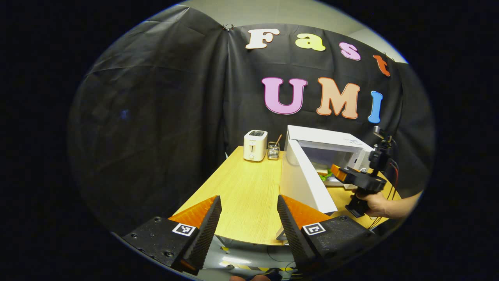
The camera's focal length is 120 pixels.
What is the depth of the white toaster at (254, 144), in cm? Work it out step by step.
Real size ≈ 12.8 cm
Edges: (243, 144), (266, 146)
Size in pixels = √((266 − 243)² + (146 − 144)²) = 23 px
Depth = focal length × real size ÷ size in pixels = 120 × 12.8 ÷ 23 = 66.8 cm
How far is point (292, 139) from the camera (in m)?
0.425
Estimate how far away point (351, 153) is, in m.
0.391
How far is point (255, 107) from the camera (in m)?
0.860
